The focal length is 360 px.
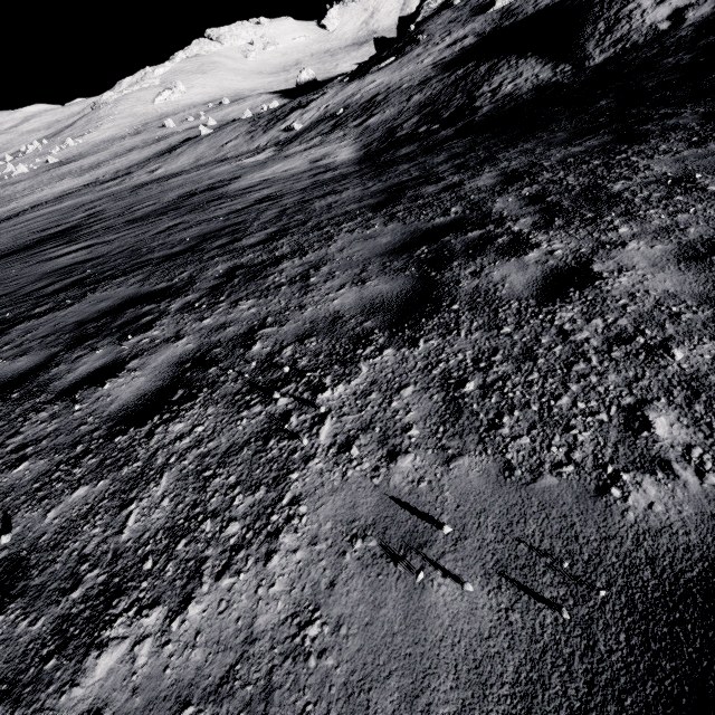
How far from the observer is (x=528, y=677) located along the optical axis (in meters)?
1.05

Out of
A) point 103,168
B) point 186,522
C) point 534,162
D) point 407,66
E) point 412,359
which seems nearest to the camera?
point 186,522

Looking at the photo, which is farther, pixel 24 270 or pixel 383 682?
pixel 24 270

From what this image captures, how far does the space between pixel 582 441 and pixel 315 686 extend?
142cm

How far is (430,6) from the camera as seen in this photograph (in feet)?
160

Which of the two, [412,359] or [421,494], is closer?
[421,494]

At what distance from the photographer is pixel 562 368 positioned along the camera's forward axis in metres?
2.03

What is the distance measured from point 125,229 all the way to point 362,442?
1402cm

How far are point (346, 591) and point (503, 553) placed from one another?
0.60 meters

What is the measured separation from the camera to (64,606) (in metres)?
1.56

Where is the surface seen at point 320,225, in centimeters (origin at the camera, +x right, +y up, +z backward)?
(-65, 229, -618)

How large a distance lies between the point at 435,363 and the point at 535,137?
8.66 meters

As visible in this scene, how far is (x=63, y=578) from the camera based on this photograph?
1.67 meters

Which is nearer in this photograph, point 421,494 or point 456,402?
point 421,494

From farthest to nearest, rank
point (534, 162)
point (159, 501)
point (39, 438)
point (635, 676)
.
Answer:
point (534, 162)
point (39, 438)
point (159, 501)
point (635, 676)

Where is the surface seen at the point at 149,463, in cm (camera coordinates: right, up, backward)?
(-127, -64, -218)

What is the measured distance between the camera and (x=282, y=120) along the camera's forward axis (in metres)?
34.2

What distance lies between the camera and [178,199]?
54.5ft

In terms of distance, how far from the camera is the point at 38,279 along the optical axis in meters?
8.18

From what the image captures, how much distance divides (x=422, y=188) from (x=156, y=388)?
19.3ft

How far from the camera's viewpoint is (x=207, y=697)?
3.89 ft

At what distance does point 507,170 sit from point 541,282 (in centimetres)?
445

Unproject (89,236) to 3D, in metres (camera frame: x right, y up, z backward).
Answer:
(-9.74, 4.41, -13.01)
